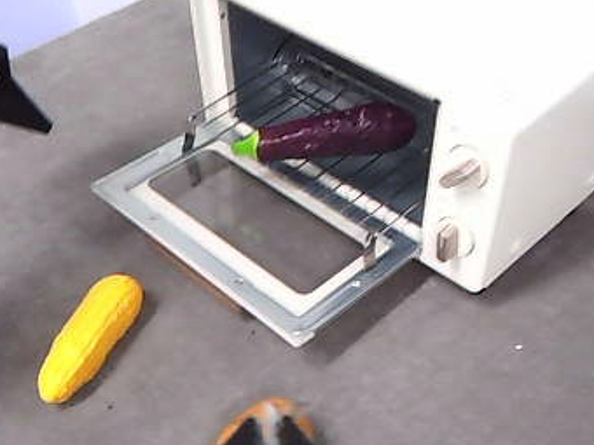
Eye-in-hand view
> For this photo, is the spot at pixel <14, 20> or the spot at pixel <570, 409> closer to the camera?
the spot at pixel <570, 409>
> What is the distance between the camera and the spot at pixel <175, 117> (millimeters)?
approx. 921 mm
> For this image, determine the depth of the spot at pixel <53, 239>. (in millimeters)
approx. 783 mm
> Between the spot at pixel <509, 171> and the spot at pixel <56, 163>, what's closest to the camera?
the spot at pixel <509, 171>
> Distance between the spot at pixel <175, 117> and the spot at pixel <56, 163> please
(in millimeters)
approx. 146 mm
